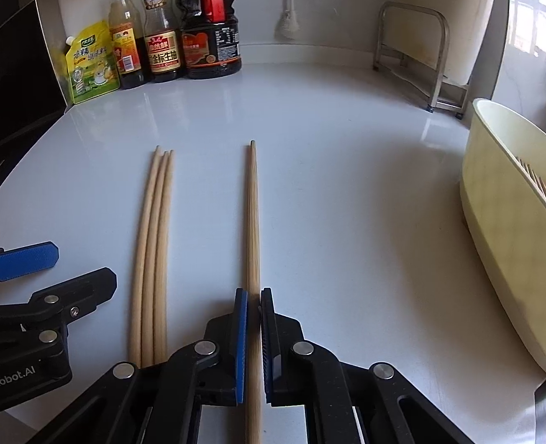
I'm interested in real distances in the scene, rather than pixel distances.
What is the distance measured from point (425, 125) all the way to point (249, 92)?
0.793 feet

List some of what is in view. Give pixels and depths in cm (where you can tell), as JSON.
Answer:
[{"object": "yellow-green seasoning pouch", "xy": [91, 65], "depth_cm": 36.1}, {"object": "white desk", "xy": [334, 188], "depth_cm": 18.7}, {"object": "single chopstick", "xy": [252, 213], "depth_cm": 16.7}, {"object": "pale yellow utensil basket", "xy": [501, 247]}, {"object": "metal rack", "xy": [418, 58], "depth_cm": 31.3}]

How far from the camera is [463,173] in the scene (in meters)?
0.167

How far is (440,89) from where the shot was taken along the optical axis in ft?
1.023

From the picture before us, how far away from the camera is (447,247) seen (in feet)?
0.496

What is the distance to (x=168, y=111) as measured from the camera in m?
0.293

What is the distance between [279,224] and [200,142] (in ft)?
0.422

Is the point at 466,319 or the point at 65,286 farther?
the point at 466,319

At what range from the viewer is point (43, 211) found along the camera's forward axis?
0.578ft

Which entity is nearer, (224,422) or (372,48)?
(224,422)

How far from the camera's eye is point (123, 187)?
191 millimetres

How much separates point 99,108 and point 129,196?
30.8 cm

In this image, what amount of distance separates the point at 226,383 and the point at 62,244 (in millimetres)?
177

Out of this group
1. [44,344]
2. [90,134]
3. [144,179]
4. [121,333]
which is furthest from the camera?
[90,134]

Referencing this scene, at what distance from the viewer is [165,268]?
0.452ft

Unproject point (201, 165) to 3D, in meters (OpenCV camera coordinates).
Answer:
(-0.060, -0.048, 0.207)

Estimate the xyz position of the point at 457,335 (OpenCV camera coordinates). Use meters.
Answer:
(0.109, 0.062, 0.109)

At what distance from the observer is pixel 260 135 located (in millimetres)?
238
